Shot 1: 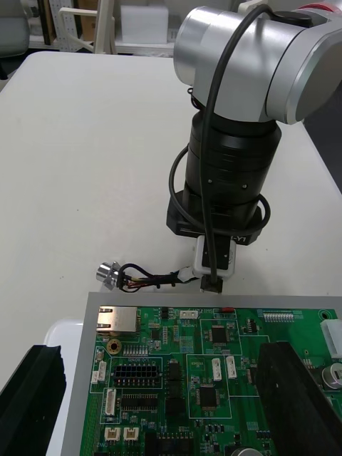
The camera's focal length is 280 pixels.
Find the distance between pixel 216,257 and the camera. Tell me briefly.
Pixel 216,257 is at a depth of 274 millimetres.

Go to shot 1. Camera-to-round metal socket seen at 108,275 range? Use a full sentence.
The round metal socket seen at 108,275 has a depth from the camera of 371 millimetres.

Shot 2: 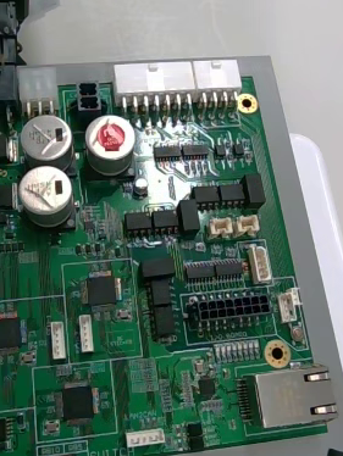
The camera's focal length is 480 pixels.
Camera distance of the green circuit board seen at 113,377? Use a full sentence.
Measured from the camera, the green circuit board seen at 113,377 is 158 millimetres away.

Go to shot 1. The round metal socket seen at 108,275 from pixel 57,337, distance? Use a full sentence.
The distance from the round metal socket seen at 108,275 to pixel 57,337 is 150 millimetres.

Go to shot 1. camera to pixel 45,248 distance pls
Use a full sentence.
The distance from the camera to pixel 45,248 comes out to 402 millimetres.

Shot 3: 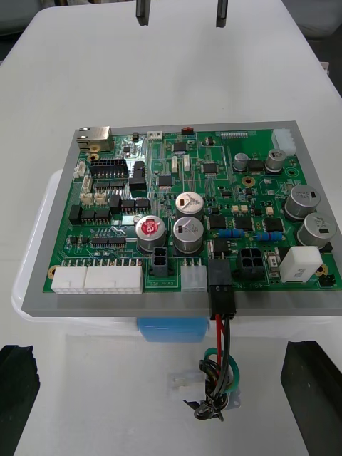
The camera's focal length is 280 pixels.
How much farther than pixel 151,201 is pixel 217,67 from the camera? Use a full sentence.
The offset in depth of pixel 217,67 relative to pixel 151,201 is 392 millimetres.

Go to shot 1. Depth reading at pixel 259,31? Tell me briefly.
The depth of pixel 259,31 is 200 millimetres.

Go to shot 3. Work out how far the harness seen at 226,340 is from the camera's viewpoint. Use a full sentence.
The distance from the camera to the harness seen at 226,340 is 142 millimetres.

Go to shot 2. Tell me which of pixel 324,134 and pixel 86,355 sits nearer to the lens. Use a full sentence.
When pixel 324,134 and pixel 86,355 are compared by distance to the camera, the closer is pixel 86,355.

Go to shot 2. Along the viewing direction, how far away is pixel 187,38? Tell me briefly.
The range from the camera to pixel 187,38 is 396 millimetres.

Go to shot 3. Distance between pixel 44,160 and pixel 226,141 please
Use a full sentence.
The real-world distance between pixel 44,160 and pixel 226,141 is approximately 344 millimetres.

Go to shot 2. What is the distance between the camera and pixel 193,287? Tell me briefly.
The camera depth at pixel 193,287 is 170 millimetres.

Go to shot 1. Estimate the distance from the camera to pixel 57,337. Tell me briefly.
Pixel 57,337 lies at roughly 223 millimetres from the camera.

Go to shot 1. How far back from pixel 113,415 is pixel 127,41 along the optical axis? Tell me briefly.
Relative to pixel 113,415, pixel 127,41 is further back by 2076 millimetres.

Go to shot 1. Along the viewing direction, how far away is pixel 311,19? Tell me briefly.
Pixel 311,19 lies at roughly 210 millimetres from the camera.

